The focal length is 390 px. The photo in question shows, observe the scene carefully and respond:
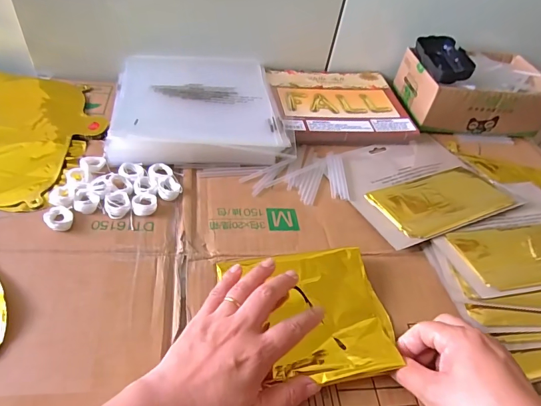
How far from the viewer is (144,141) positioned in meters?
0.446

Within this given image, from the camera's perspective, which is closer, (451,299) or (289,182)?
(451,299)

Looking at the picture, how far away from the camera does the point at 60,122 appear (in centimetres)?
50.0

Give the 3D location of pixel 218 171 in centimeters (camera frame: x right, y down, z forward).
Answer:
(-6.5, -3.9, 47.6)

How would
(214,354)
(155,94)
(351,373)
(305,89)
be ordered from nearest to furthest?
(214,354)
(351,373)
(155,94)
(305,89)

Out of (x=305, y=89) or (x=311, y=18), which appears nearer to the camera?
(x=305, y=89)

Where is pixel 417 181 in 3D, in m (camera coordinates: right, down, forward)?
(0.177, -0.026, 0.492)

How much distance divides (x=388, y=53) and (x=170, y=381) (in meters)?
0.631

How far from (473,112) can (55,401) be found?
0.599 m

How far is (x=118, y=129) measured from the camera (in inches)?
17.92

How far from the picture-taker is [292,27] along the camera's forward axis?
2.473 ft

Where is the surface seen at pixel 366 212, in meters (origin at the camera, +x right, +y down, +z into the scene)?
(0.107, 0.011, 0.452)

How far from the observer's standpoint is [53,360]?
0.970 feet

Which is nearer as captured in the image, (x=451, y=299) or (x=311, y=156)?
(x=451, y=299)

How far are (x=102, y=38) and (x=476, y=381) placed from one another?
684 millimetres

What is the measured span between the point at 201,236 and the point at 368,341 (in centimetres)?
18.7

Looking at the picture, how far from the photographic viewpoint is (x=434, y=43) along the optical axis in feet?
1.988

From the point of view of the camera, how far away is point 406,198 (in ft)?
1.544

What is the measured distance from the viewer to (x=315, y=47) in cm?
74.4

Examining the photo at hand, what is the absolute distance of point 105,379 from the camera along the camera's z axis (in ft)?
0.970

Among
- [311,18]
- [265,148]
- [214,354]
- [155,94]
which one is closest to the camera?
[214,354]

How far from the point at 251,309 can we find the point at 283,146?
0.234m

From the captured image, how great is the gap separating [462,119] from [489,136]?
64 millimetres
